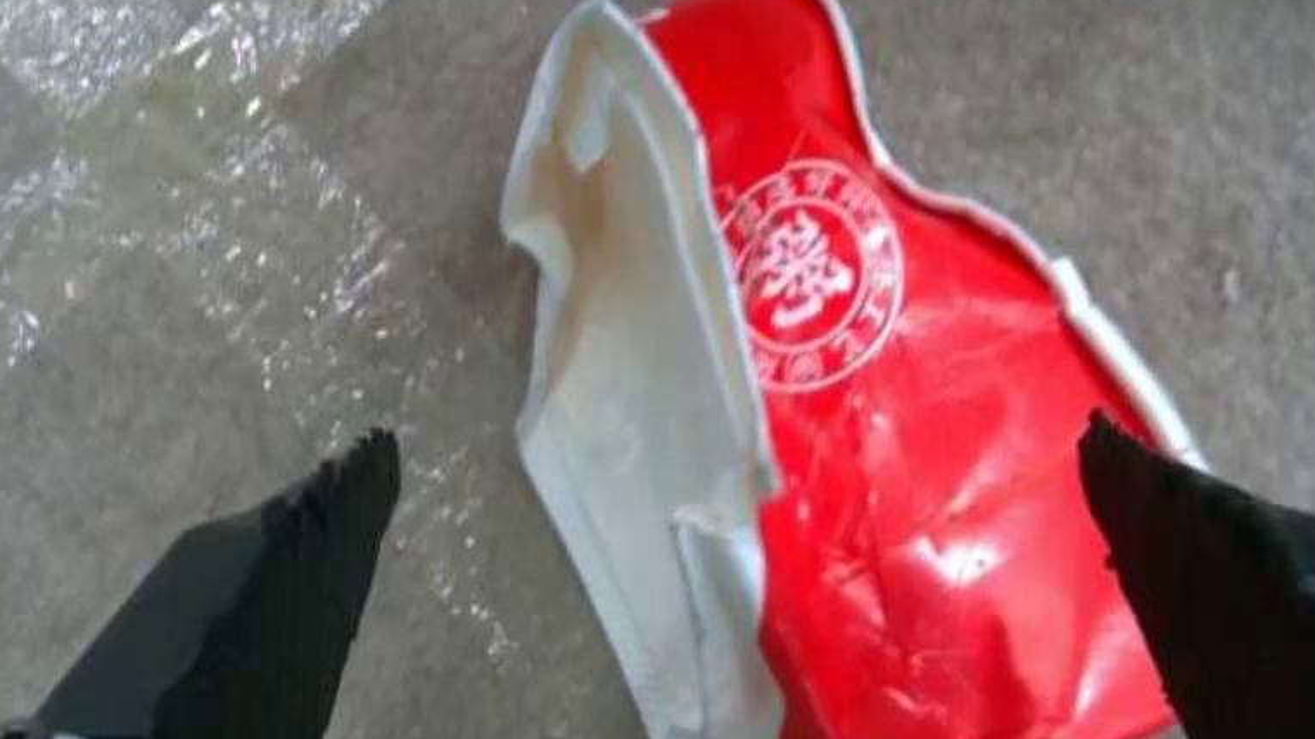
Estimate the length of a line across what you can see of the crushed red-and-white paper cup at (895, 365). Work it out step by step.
Actual size ≈ 11.2 cm
Edges: (548, 515), (1084, 284)
Size in the image = sqrt((1084 - 548)^2 + (515 - 284)^2) = 584 px
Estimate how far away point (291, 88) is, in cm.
23.0
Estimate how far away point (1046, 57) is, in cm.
22.2
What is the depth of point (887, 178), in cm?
18.5
